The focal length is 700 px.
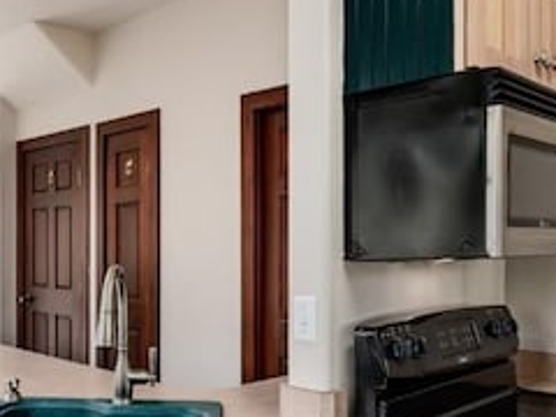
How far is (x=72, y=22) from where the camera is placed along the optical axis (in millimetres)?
3852

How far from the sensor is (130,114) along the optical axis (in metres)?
3.81

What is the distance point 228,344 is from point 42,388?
1.35 meters

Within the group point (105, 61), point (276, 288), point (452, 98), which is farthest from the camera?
point (105, 61)

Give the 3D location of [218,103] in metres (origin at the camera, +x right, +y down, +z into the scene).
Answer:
(-0.30, -0.50, 3.36)

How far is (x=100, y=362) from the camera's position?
3.75 metres

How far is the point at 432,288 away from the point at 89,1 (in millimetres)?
2443

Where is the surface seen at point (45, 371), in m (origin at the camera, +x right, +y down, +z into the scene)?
(-0.80, 0.56, 2.25)

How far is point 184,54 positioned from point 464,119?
2221 mm

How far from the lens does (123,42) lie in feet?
12.8

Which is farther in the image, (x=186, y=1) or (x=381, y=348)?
(x=186, y=1)

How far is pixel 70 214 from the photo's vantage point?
4.19 m

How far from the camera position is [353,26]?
1748mm

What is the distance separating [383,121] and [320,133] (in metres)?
0.14

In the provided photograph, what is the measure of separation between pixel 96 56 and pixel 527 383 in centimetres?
292

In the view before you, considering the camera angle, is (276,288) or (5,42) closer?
(276,288)

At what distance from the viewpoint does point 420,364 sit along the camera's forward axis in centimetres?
172

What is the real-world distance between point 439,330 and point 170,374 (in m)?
2.02

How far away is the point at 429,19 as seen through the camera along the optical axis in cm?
163

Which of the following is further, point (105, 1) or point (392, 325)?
point (105, 1)

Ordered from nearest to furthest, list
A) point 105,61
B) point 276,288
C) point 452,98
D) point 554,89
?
1. point 452,98
2. point 554,89
3. point 276,288
4. point 105,61

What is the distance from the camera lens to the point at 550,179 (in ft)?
5.89

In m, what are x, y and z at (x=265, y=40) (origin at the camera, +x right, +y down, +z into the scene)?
(-0.08, -0.74, 3.19)
